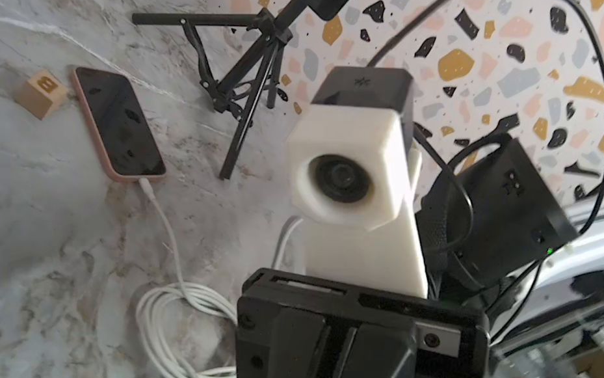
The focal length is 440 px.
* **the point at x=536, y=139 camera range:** 838 mm
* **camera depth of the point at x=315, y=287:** 180 mm
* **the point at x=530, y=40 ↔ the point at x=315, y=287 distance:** 792 mm
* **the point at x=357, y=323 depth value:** 158 mm
